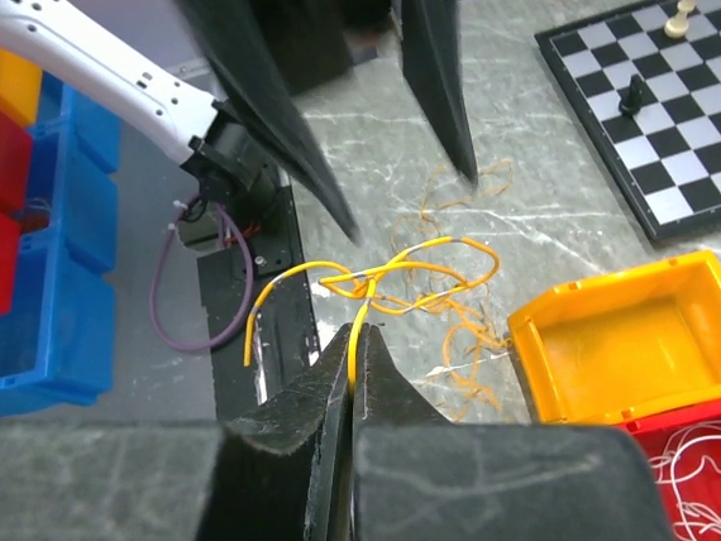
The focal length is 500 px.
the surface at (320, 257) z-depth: 23 in.
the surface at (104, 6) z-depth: 26 in.
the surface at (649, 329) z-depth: 19 in.
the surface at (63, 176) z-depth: 22 in.
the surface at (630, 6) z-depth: 24 in.
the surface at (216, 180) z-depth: 20 in.
